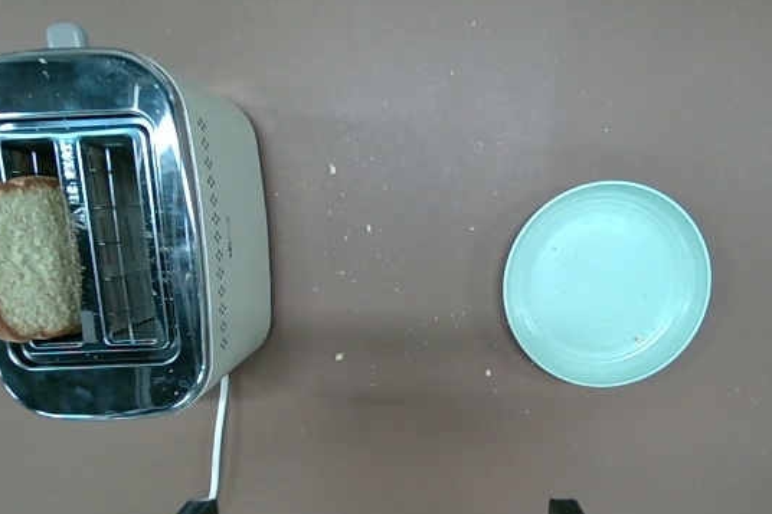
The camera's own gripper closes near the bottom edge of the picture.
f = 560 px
> how much further does the gripper need to advance to be level with the toaster @ 151,156
Use metres. Just the number.
0.204
> How far in front of the tool tip does the slice @ 18,258 sit along the approach axis, ignoring sideways offset, in metres? Just the number.
0.187
> How far is the plate @ 607,280 laterally from where the fingertips are, in metres? Just the number. Count right as positive.
0.190
> Would a move to the left bring the gripper in line with the slice @ 18,258? Answer yes or no.
Yes.
